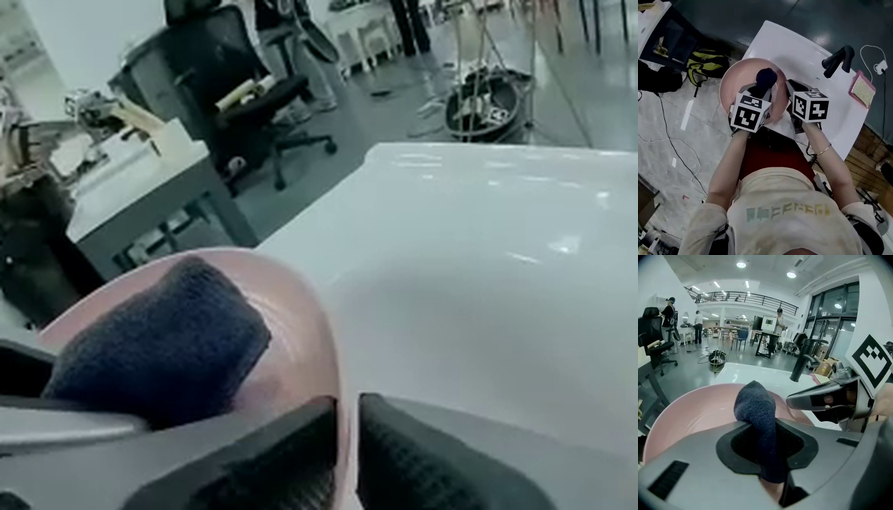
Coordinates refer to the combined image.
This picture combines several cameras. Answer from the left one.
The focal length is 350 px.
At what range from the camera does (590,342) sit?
131mm

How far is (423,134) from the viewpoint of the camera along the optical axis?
5.302 feet

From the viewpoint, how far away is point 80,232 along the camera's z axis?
792 mm

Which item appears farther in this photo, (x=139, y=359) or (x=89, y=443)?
(x=139, y=359)

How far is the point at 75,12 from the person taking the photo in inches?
77.75

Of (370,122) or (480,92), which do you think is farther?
(370,122)

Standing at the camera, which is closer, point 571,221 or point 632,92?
point 571,221

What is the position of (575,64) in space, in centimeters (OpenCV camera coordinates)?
(149.0, -109.8, 159.0)

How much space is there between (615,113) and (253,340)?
166.8 centimetres

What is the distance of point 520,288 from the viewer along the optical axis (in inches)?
6.64

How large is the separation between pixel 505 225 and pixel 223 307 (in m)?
0.17

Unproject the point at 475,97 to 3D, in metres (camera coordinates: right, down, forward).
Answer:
(0.623, -0.629, 1.254)

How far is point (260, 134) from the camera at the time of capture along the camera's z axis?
192.1 centimetres

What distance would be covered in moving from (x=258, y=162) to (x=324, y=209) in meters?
1.90

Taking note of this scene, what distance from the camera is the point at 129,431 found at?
114 mm

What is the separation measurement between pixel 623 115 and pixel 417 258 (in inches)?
60.09

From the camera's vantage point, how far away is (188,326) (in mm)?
136
